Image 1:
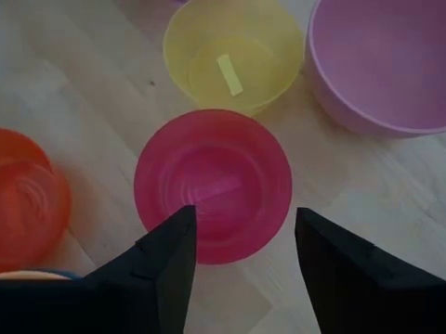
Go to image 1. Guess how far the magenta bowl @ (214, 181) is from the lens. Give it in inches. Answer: 10.7
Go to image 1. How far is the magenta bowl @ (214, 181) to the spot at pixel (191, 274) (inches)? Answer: 7.1
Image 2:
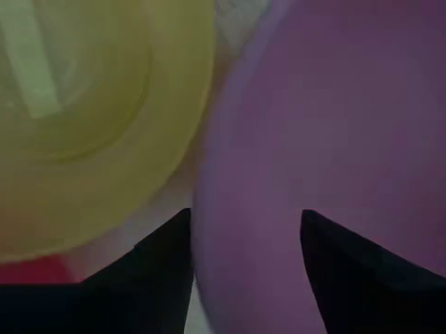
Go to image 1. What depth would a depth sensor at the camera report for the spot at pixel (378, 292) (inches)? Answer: 2.3
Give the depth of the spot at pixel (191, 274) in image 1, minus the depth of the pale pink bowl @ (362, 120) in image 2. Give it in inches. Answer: -1.7
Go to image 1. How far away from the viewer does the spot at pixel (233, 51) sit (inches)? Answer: 12.0
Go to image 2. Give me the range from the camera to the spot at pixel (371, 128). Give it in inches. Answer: 5.4
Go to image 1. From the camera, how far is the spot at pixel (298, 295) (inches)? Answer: 9.9
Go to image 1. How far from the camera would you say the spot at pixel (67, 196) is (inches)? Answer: 10.2
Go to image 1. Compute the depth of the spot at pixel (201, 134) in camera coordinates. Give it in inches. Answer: 10.3
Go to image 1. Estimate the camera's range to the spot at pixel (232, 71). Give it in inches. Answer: 11.8
